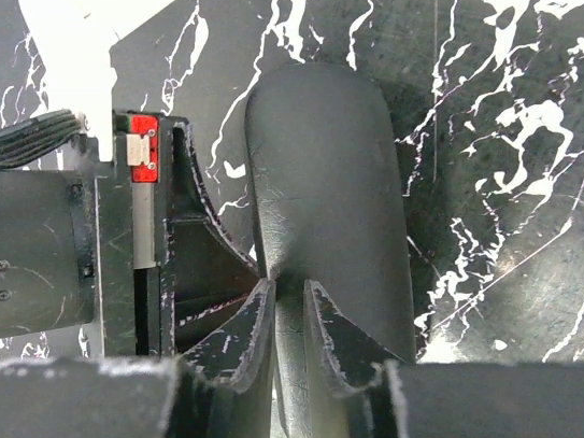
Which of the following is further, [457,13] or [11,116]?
[11,116]

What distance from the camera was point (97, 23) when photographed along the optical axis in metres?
0.118

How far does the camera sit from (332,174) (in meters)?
0.156

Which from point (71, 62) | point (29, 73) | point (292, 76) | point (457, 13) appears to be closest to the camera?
point (71, 62)

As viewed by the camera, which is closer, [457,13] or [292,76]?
[292,76]

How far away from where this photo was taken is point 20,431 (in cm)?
3.0

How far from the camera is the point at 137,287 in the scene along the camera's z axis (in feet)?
0.463

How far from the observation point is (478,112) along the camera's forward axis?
19.0 cm

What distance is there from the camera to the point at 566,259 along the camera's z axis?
180 millimetres

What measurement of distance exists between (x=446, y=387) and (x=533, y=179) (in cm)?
17.9

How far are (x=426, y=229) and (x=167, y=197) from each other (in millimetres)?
124

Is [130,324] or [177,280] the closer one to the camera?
[130,324]

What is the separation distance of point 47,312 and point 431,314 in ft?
0.539

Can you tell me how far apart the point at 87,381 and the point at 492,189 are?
191mm

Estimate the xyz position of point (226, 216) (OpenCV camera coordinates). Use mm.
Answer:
(-38, -1, 248)

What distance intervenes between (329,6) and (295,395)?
182 millimetres

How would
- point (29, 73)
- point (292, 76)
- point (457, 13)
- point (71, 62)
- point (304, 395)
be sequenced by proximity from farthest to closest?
point (29, 73), point (457, 13), point (292, 76), point (304, 395), point (71, 62)

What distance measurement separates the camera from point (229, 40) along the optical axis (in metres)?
0.238

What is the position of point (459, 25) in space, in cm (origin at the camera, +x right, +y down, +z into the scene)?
(7.5, -8.6, 19.0)

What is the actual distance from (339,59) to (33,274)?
0.542 feet

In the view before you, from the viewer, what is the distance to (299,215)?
0.509ft

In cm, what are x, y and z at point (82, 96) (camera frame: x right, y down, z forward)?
(-6.2, -3.6, 12.5)

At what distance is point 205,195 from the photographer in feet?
0.515
